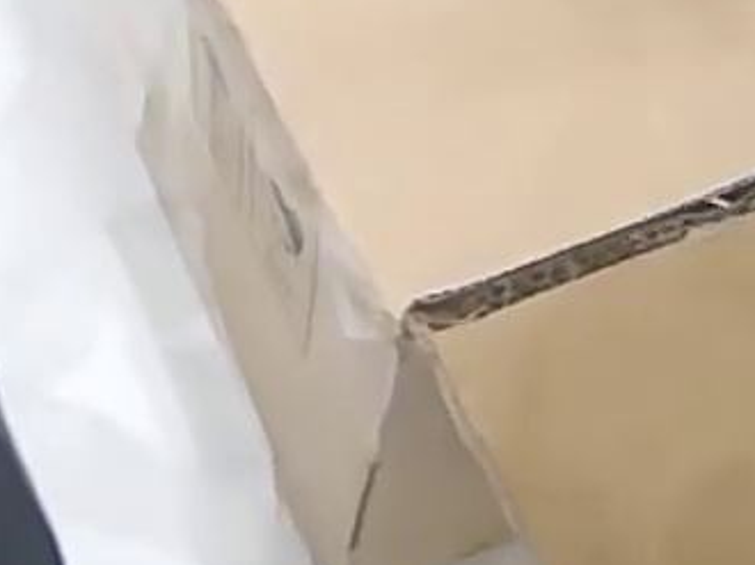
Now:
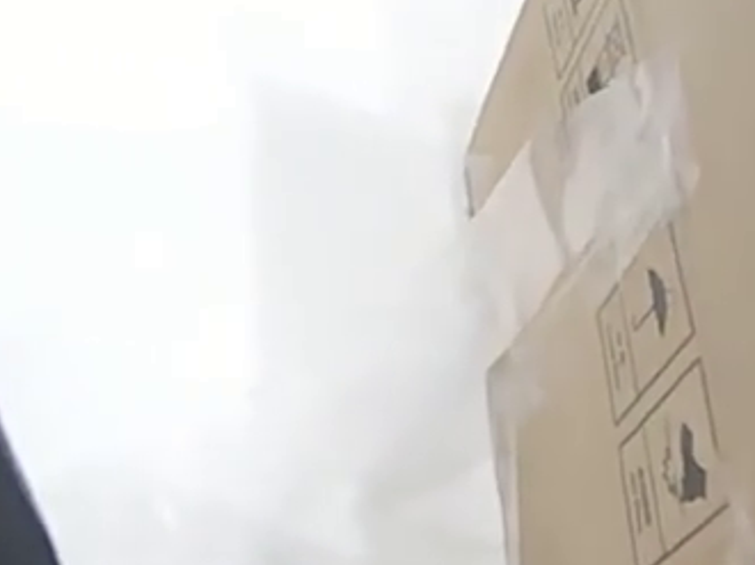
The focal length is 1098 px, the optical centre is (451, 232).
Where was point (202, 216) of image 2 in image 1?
out of view
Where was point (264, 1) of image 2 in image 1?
out of view
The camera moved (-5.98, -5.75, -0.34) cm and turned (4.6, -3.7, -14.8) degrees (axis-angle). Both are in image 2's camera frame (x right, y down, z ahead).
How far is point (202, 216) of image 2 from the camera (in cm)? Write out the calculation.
Match in image 1: out of view, so can't triangulate
Depth ≈ 39.8 cm
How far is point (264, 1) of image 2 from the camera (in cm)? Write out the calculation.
Match in image 1: out of view, so can't triangulate
Depth ≈ 46.7 cm
